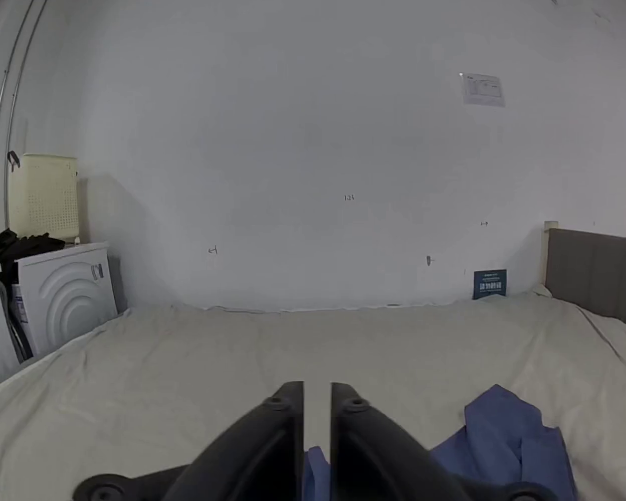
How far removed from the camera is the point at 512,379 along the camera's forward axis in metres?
0.495

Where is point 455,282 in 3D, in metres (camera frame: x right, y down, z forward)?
(0.634, 0.141, 1.167)

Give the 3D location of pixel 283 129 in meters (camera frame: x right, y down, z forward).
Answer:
(-0.129, -0.529, 1.179)

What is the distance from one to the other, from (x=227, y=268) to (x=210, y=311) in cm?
22.4

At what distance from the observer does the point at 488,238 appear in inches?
44.31

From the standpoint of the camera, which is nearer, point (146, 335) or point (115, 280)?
point (146, 335)

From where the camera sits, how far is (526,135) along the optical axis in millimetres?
1034

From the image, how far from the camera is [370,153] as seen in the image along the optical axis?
3.766ft

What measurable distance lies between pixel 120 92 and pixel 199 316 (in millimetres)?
1369

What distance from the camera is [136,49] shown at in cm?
120.7

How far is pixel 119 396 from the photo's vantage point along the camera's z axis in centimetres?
51.4

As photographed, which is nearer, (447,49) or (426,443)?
(426,443)

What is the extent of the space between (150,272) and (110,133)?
85.5 centimetres

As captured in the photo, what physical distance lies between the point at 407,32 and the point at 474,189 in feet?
2.644

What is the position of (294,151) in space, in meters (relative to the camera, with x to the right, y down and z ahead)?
(-0.081, -0.426, 1.186)

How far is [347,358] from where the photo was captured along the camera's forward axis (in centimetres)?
71.2

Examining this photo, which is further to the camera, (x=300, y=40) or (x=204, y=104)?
(x=204, y=104)

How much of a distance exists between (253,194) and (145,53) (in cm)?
112.6

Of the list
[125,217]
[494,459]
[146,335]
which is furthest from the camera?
[125,217]

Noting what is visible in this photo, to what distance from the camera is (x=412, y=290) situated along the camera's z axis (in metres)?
1.194

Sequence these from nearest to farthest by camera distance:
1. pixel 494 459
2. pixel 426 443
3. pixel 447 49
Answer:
pixel 494 459 < pixel 426 443 < pixel 447 49

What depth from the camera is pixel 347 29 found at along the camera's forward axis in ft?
3.523

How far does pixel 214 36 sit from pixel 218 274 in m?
1.222
